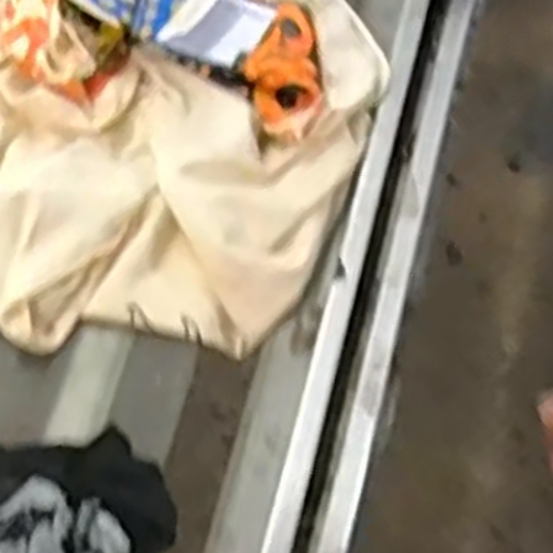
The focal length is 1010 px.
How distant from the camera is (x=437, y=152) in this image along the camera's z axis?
0.761 metres

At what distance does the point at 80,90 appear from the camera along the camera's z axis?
2.435ft

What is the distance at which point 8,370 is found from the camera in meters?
0.687

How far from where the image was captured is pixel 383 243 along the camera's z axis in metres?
0.731

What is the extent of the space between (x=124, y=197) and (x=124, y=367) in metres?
0.120

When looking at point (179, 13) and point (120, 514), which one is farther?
point (179, 13)

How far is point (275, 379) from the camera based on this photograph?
69.8 cm

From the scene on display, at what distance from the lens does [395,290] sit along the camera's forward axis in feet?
2.333

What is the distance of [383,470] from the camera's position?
1.448 metres

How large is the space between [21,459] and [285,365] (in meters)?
0.191

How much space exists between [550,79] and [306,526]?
117.9cm

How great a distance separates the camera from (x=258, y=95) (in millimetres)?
734

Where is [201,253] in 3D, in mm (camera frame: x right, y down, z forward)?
(-53, -16, 707)

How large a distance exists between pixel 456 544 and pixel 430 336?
0.298 m

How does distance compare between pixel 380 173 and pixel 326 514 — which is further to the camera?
pixel 380 173

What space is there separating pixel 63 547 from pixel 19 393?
0.130m

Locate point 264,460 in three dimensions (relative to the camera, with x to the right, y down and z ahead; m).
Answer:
(-0.009, 0.122, 0.669)

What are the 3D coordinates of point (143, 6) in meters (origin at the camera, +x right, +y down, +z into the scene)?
(-0.096, -0.194, 0.730)

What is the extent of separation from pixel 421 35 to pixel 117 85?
0.240 m

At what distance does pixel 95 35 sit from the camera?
729 millimetres
